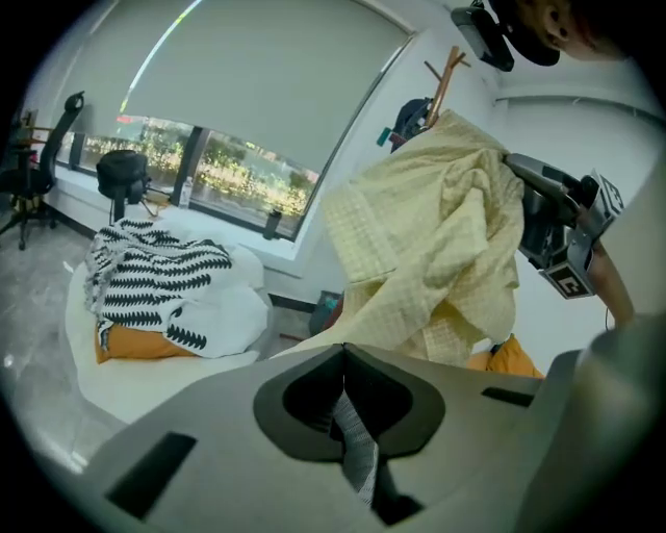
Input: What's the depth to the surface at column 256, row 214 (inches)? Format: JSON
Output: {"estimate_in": 41.1}
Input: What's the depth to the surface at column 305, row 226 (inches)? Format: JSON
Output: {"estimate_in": 38.5}
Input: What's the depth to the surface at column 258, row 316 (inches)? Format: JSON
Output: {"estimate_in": 19.8}
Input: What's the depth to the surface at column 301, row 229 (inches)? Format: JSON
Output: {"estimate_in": 42.2}
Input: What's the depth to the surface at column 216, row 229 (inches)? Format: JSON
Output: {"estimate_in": 31.5}
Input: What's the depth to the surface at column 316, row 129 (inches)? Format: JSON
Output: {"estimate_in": 31.3}
